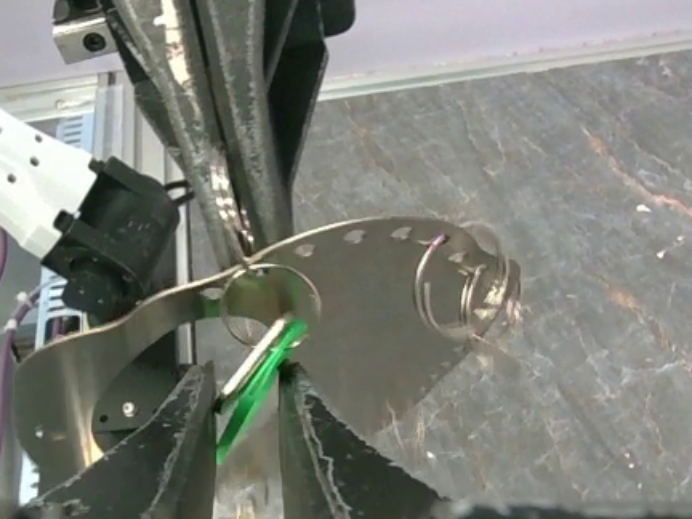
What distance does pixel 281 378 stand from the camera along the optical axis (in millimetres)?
131

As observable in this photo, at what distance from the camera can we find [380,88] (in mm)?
705

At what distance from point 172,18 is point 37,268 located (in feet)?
1.672

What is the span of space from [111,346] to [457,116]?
0.590m

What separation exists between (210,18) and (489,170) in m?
0.537

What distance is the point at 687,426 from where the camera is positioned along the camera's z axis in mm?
500

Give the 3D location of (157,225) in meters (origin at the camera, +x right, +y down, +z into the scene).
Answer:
(-0.125, -0.023, 0.449)

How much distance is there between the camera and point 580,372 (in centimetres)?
52.3

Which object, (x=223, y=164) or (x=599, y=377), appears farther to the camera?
(x=599, y=377)

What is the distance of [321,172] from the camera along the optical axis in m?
0.640

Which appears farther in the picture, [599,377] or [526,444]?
[599,377]

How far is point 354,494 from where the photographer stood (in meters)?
0.079

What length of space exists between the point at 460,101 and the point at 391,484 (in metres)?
0.642

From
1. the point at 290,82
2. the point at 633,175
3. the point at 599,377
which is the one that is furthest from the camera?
the point at 633,175

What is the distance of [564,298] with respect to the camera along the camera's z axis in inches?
22.07

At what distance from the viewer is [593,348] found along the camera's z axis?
0.535 metres

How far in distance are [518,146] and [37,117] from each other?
472 millimetres

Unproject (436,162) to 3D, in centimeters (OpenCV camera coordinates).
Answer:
(7.9, -8.6, 64.6)

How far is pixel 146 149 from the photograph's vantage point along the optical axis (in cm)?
65.8

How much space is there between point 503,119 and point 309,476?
629 millimetres

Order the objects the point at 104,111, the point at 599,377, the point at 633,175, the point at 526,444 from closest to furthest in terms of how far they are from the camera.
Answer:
the point at 526,444
the point at 599,377
the point at 633,175
the point at 104,111

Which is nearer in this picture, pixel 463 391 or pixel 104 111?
pixel 463 391

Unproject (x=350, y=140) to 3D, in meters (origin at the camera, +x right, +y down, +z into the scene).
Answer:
(0.002, -0.111, 0.663)
